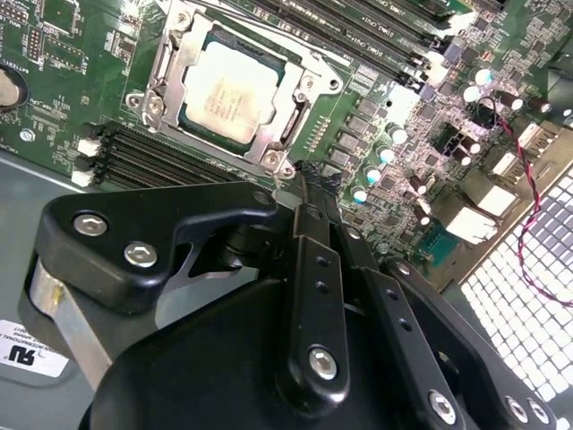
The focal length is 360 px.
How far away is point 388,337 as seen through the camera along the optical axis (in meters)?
0.077

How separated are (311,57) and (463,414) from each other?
0.542ft

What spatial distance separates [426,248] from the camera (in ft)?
0.767

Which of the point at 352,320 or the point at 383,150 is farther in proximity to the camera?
the point at 383,150

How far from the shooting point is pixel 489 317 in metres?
0.180

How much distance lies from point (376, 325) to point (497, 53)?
0.169 metres

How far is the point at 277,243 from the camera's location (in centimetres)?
11.4

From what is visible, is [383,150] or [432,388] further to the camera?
[383,150]

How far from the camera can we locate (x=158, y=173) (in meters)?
0.215

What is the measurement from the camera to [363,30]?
17.4 centimetres

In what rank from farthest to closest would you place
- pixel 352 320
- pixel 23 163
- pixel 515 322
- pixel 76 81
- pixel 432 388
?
pixel 23 163 → pixel 76 81 → pixel 515 322 → pixel 352 320 → pixel 432 388

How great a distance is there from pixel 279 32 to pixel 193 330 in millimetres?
156

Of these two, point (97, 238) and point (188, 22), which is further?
point (188, 22)

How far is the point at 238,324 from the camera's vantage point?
0.072 meters

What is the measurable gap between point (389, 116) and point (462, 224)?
0.072 meters

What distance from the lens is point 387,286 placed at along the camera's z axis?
0.096 m

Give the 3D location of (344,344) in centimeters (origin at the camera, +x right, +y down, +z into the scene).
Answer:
(1.1, 2.5, 6.9)

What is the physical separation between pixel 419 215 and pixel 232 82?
13.5 centimetres

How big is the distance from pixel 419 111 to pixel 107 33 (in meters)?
0.168

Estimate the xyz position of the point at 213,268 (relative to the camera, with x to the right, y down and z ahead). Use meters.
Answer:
(-0.021, 0.016, 0.106)

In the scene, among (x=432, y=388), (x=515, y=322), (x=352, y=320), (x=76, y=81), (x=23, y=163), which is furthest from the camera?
(x=23, y=163)

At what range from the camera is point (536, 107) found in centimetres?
18.4

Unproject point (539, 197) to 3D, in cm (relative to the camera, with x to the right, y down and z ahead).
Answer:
(13.0, -0.8, 17.9)
